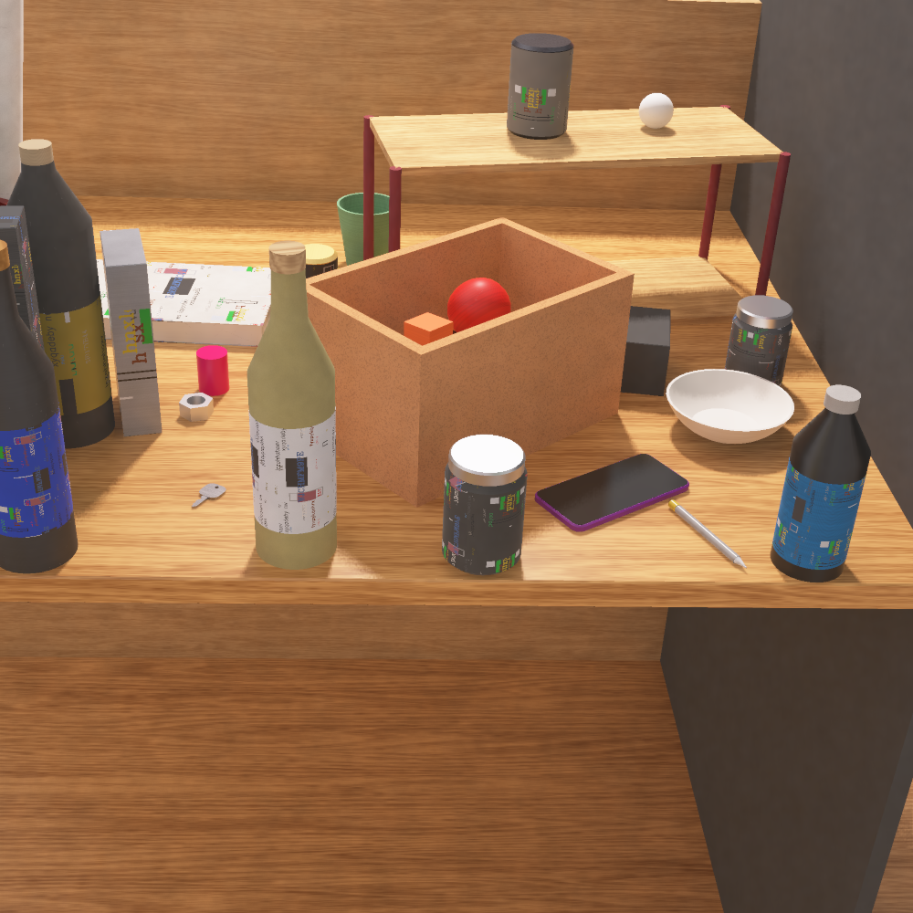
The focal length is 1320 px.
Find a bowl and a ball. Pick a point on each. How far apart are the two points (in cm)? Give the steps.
Bowl: pixel (729, 404), depth ≈ 149.3 cm
Ball: pixel (655, 110), depth ≈ 162.0 cm
Difference across the image ≈ 37.2 cm
Depth difference = 162.0 − 149.3 = 12.7 cm
Distance = √(difference across the image² + depth difference²) = √(37.2² + 12.7²) = 39.3 cm
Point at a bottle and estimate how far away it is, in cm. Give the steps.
Location: (822, 491)
Edges: (801, 580), (845, 386)
Span in pixels = √((845 − 801)² + (580 − 386)²) = 199 px
Real span ≈ 18.9 cm
Distance from the camera = focal length × real span / span in pixels = 1320 × 18.9 / 199 = 125.4 cm
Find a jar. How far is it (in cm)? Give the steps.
Location: (760, 337)
Edges: (753, 373), (767, 296)
Span in pixels = √((767 − 753)² + (373 − 296)²) = 78 px
Real span ≈ 9.1 cm
Distance from the camera = focal length × real span / span in pixels = 1320 × 9.1 / 78 = 154.0 cm
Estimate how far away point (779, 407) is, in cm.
145.8
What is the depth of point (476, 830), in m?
2.132
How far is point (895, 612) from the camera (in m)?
1.348
